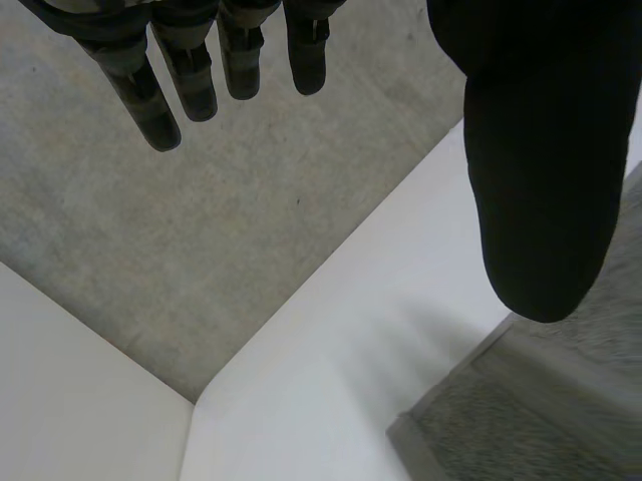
depth reading for the point at (411, 154) (metres):
0.651
depth at the point at (349, 155) (metres):
0.632
distance the point at (235, 320) to the point at (31, 176) (metres):
0.358
estimated depth of the point at (31, 176) (metres):
0.549
sensor-to-point at (95, 350) distance (metres):
0.553
distance camera to the point at (403, 184) (metres):
0.629
range to the point at (360, 68) (metres):
0.613
the point at (235, 320) depth from viewpoint (metres):
0.639
